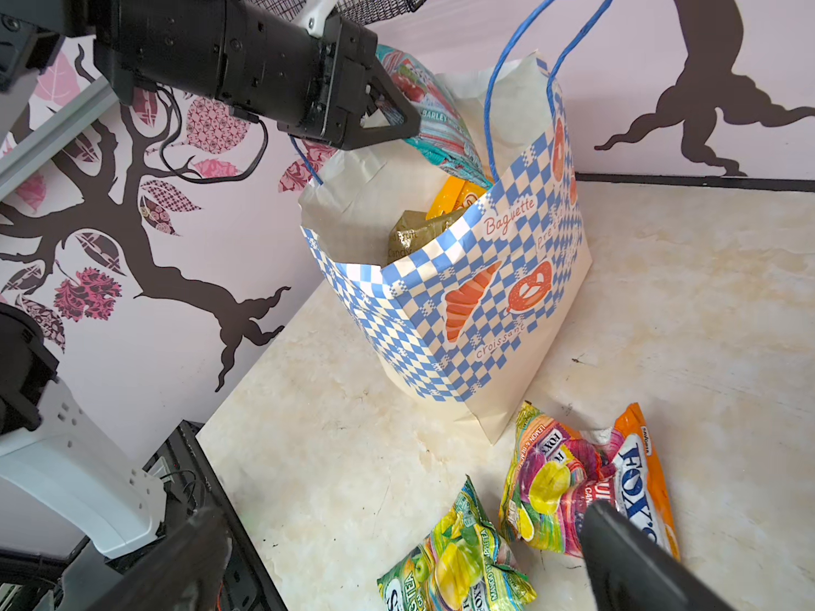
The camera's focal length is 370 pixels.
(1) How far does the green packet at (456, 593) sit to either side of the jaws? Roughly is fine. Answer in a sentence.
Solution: The left/right displacement of the green packet at (456, 593) relative to the tool tip is 50 mm right.
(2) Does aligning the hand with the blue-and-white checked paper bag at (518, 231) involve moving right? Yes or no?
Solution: yes
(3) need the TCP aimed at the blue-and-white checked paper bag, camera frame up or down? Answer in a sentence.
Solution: For pointing at the blue-and-white checked paper bag, the required shift in the wrist image is up.
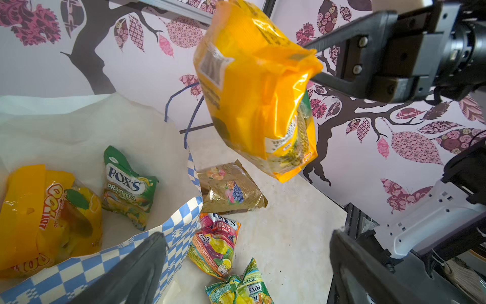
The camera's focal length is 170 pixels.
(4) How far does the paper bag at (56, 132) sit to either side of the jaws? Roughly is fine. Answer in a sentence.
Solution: The left/right displacement of the paper bag relative to the tool tip is 305 mm left.
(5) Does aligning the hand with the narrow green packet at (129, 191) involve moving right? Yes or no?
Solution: no
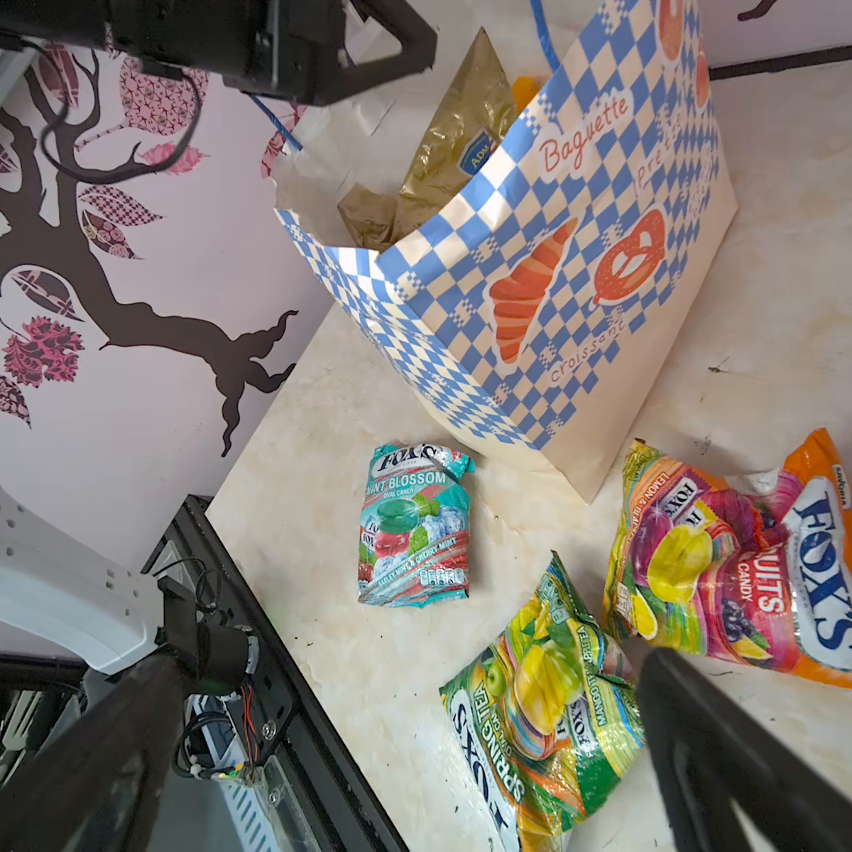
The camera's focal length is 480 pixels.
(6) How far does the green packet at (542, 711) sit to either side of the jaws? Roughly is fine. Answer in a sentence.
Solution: The left/right displacement of the green packet at (542, 711) relative to the tool tip is 88 mm right.
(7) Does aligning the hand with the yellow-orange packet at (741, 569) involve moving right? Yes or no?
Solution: yes
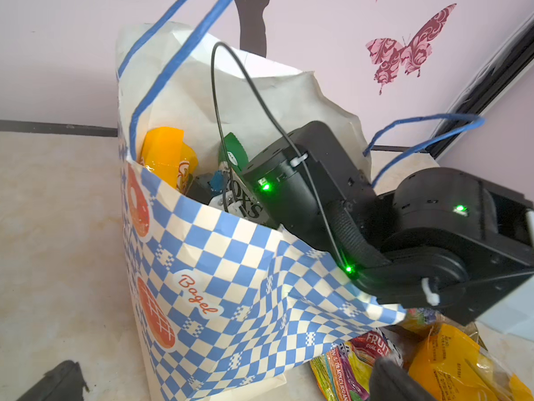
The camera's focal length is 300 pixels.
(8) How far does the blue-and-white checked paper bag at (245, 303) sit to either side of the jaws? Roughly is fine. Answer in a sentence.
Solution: The left/right displacement of the blue-and-white checked paper bag relative to the tool tip is 13 mm right.
